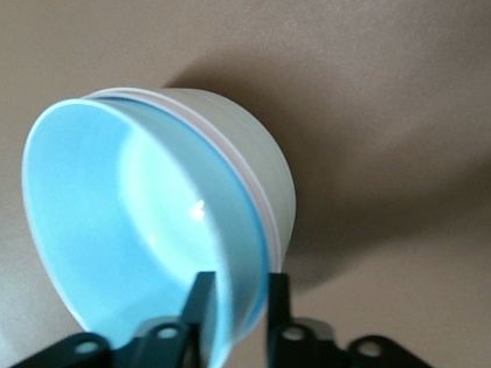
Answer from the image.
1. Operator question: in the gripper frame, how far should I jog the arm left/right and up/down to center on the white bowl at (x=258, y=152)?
right 0.5 centimetres, up 5.1 centimetres
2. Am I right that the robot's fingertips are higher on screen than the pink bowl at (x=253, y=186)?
no
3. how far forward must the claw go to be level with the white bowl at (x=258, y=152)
approx. 1 inch
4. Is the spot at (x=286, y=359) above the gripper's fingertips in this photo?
no
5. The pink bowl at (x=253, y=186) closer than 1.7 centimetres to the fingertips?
no
